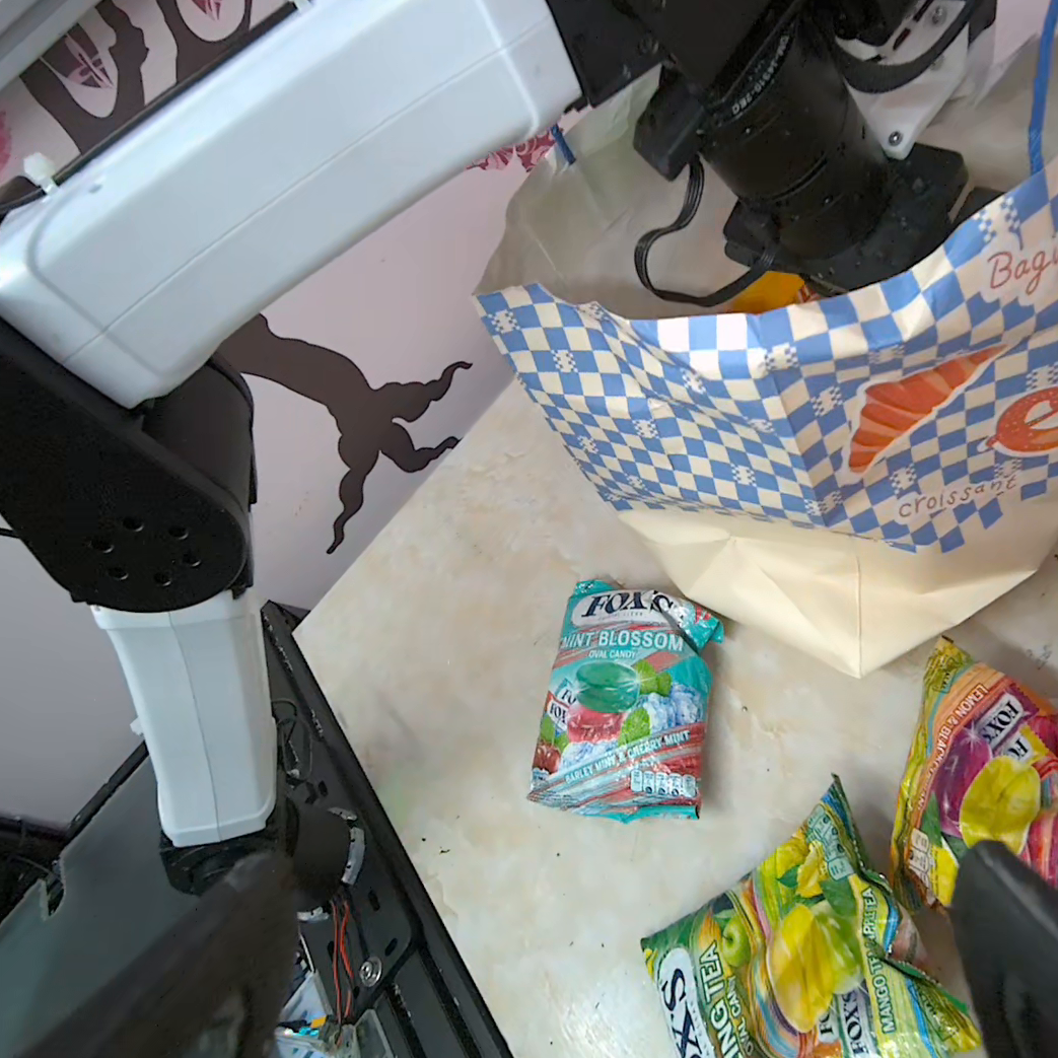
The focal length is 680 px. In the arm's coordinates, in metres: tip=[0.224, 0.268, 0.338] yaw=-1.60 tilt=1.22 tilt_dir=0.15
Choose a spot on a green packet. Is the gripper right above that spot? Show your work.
Green packet: at (816, 1025)
Where the gripper would land: (904, 1040)
Gap right in the image ≈ -0.037 m
Gap up in the image ≈ 0.008 m
Image right, in the arm's axes = (cos(yaw), sin(yaw)) = (cos(-1.60), sin(-1.60)) = (-0.029, -1.000)
Image up, in the arm's axes = (-sin(yaw), cos(yaw)) = (1.000, -0.029)
Move = gap right × image right + gap up × image up = -0.037 × (-0.029, -1.000) + 0.008 × (1.000, -0.029) = (0.009, 0.037) m
Goal = tip + move = (0.224, 0.268) + (0.009, 0.037) = (0.233, 0.305) m
Distance to move = √(0.009² + 0.037²) = 0.038 m
Lined up (within 0.02 m)? 0.038 ≥ 0.02, so no
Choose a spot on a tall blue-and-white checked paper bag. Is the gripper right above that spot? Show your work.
Tall blue-and-white checked paper bag: at (843, 454)
Where the gripper would land: (904, 1040)
Gap right in the image ≈ 0.042 m (measured in the arm's xy plane; from this camera angle, the point appears left of the landing spot)
Gap up in the image ≈ 0.160 m
Image right, in the arm's axes = (cos(yaw), sin(yaw)) = (cos(-1.60), sin(-1.60)) = (-0.029, -1.000)
Image up, in the arm's axes = (-sin(yaw), cos(yaw)) = (1.000, -0.029)
Move = gap right × image right + gap up × image up = 0.042 × (-0.029, -1.000) + 0.160 × (1.000, -0.029) = (0.159, -0.047) m
Goal = tip + move = (0.224, 0.268) + (0.159, -0.047) = (0.383, 0.221) m
Distance to move = √(0.159² + (-0.047)²) = 0.166 m
Lined up (within 0.02 m)? 0.166 ≥ 0.02, so no
